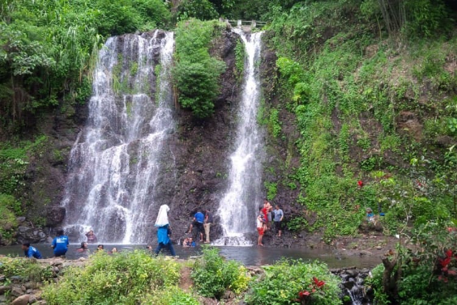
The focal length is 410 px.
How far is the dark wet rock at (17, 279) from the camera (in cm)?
873.4
